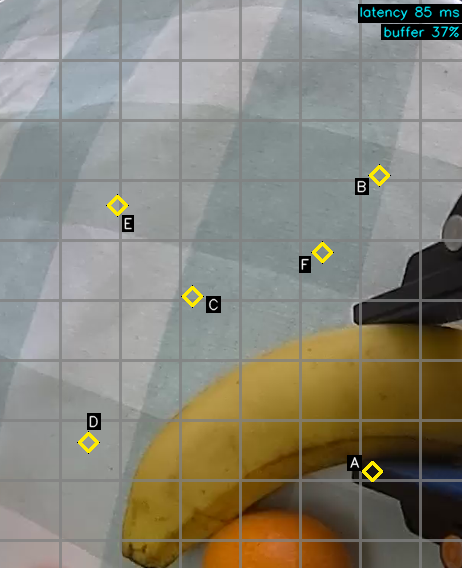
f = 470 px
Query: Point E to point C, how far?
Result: Roughly 45 mm
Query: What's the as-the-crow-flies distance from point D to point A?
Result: Roughly 90 mm
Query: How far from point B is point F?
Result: Roughly 31 mm
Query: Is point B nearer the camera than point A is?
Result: No
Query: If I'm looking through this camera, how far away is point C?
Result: Roughly 140 mm
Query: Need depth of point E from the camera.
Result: Roughly 157 mm
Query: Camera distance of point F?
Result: Roughly 133 mm
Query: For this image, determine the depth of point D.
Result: Roughly 138 mm
